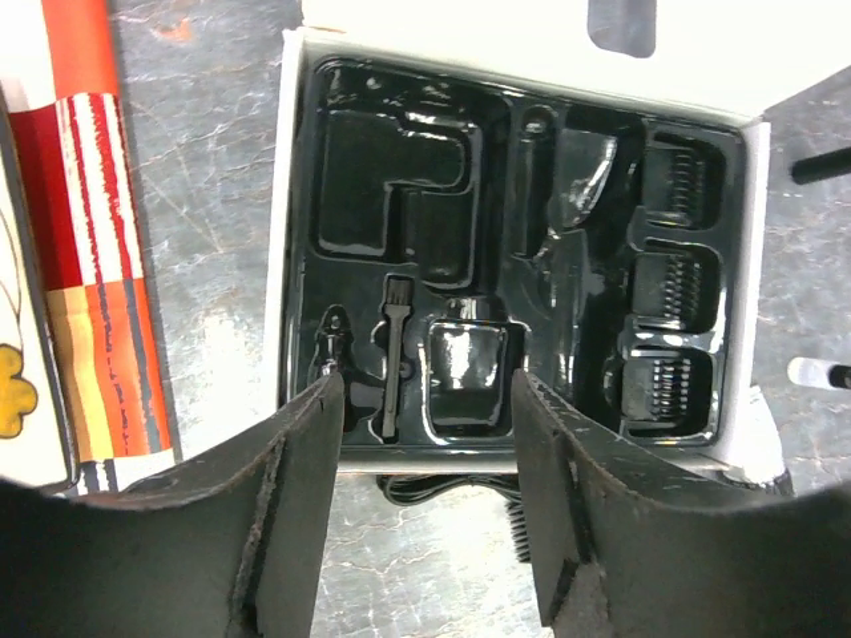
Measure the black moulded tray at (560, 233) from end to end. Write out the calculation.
True size ≈ 20.1 cm
Edge pixels: (499, 466), (525, 91)
Size in the image = √((525 − 499)² + (466 − 91)²) = 376 px
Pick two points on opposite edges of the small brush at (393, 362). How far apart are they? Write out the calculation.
True size ≈ 8.2 cm
Edge pixels: (389, 439), (399, 279)
Size in the image = √((399 − 389)² + (439 − 279)²) = 160 px
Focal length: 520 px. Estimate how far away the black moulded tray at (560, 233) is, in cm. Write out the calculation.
Depth = focal length × true size ÷ size in the image = 520 × 20.1 ÷ 376 = 27.8 cm
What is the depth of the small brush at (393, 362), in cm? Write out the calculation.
Depth = focal length × true size ÷ size in the image = 520 × 8.2 ÷ 160 = 26.6 cm
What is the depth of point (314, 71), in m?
0.262
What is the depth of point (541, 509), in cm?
10.7
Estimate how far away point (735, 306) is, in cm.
31.0
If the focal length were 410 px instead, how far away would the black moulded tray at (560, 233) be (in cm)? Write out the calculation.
Depth = focal length × true size ÷ size in the image = 410 × 20.1 ÷ 376 = 21.9 cm
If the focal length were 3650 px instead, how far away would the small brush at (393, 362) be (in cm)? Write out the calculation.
Depth = focal length × true size ÷ size in the image = 3650 × 8.2 ÷ 160 = 187.1 cm
